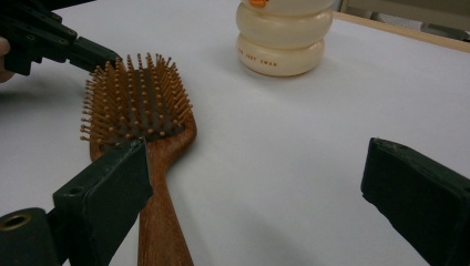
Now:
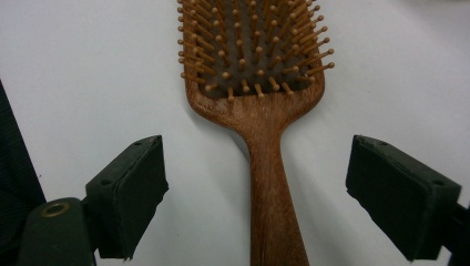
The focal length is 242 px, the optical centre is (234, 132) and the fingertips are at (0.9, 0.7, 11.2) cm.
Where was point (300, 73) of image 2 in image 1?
[176, 123]
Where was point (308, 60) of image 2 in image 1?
[182, 113]
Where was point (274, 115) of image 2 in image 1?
[157, 154]
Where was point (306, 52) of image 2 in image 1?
[181, 109]
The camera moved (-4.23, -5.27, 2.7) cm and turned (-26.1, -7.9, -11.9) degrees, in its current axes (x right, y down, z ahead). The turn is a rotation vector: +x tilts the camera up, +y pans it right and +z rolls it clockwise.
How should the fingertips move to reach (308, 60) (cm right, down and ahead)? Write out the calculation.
In image 1: (182, 113)
Lens distortion: small
Without the rotation = (182, 113) rotated by (26.1, 7.9, 11.9) degrees = (229, -18)
Disparity in x = 229 − 308 = -79 px
Pixels from centre = 229 − 234 = -5 px
Depth = (focal length × move right − pixels from centre × move ahead) / disparity = (242 × (-4.23) − (-5) × 2.7) / (-79) = (-1023.66 − (-13.5)) / (-79) = -1010.16 / (-79) = 12.8 cm
Right of the camera = (x − centre x) × depth / focal length = (308 − 234) × 12.8 / 242 = 3.9 cm
Down from the camera = (y − centre y) × depth / focal length = (60 − 132) × 12.8 / 242 = -3.8 cm
Offset = (right, down, depth) − fingertips = (3.9, -3.8, 12.8) − (0.9, 0.7, 11.2) = (3.0, -4.5, 1.6) cm
If I closed now, would that point be between the fingertips? no
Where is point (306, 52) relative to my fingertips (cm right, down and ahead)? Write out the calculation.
In image 1: (181, 109)
Lens distortion: small
Without the rotation = (181, 109) rotated by (26.1, 7.9, 11.9) degrees = (229, -23)
Disparity in x = 229 − 306 = -77 px
Pixels from centre = 229 − 234 = -5 px
Depth = (focal length × move right − pixels from centre × move ahead) / disparity = (242 × (-4.23) − (-5) × 2.7) / (-77) = (-1023.66 − (-13.5)) / (-77) = -1010.16 / (-77) = 13.1 cm
Right of the camera = (x − centre x) × depth / focal length = (306 − 234) × 13.1 / 242 = 3.9 cm
Down from the camera = (y − centre y) × depth / focal length = (52 − 132) × 13.1 / 242 = -4.3 cm
Offset = (right, down, depth) − fingertips = (3.9, -4.3, 13.1) − (0.9, 0.7, 11.2) = (3.0, -5.0, 1.9) cm
If I closed now, would that point be between the fingertips? no
